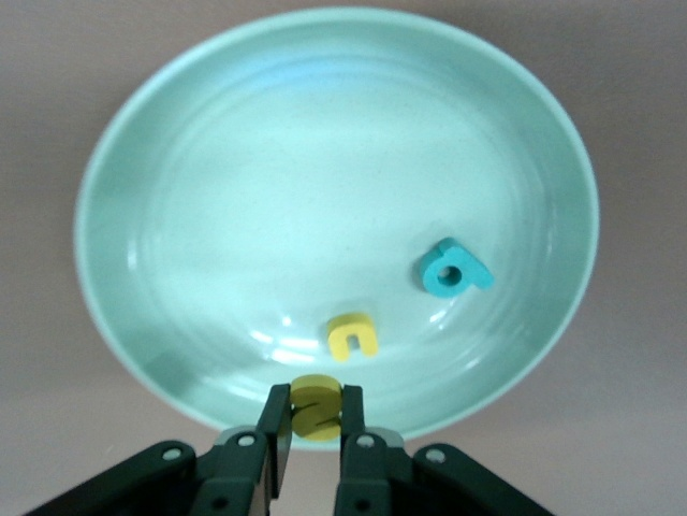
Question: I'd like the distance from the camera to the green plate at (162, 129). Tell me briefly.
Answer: Roughly 13.7 centimetres.

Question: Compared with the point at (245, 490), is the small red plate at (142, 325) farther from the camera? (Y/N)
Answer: I can't see the small red plate here.

